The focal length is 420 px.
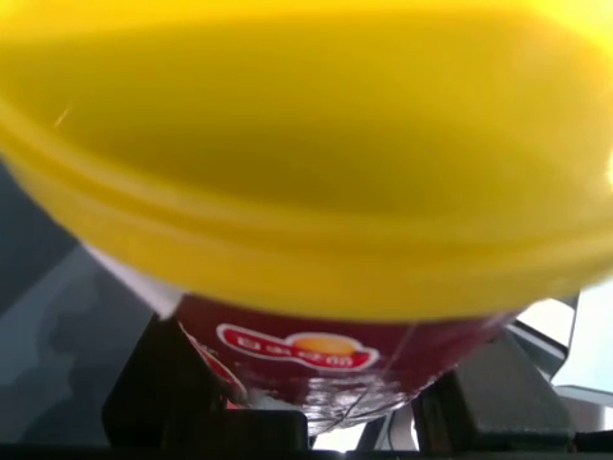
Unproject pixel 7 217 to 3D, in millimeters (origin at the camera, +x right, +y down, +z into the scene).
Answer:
(-204, -8, 272)

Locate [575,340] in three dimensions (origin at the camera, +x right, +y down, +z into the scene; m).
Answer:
(0.248, 0.102, 0.401)

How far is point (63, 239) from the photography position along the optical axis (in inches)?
10.77

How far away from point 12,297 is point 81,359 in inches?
2.40

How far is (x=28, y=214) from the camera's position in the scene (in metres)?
0.28

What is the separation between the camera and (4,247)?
0.26m

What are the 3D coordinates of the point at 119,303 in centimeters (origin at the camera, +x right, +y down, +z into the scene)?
(-11.8, 4.6, 25.7)

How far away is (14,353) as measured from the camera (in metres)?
0.23

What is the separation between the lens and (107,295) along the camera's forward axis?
0.849 feet

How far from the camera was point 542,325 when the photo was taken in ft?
1.31

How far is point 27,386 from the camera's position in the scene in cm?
21.9

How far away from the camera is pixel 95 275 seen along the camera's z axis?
264 millimetres

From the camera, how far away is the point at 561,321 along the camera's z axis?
0.41 metres

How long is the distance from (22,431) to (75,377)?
35 millimetres
